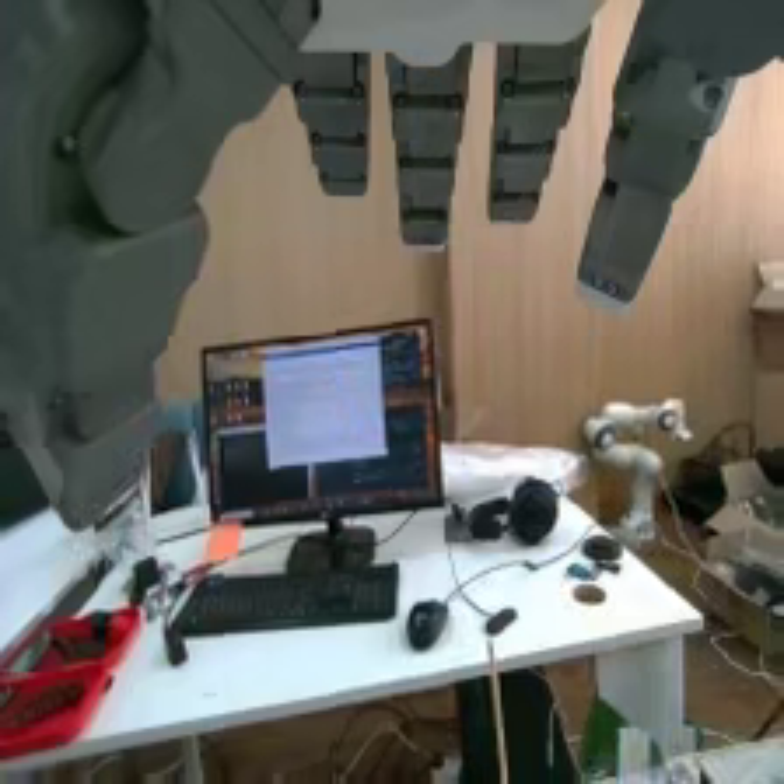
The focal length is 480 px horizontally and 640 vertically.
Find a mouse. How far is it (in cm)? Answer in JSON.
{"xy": [425, 617], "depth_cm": 83.1}
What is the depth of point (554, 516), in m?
1.07
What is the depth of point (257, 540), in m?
1.24
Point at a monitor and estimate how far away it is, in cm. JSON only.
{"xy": [334, 428], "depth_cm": 110.2}
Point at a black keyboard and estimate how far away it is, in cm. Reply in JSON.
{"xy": [215, 607], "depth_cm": 96.4}
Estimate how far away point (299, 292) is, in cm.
268.5
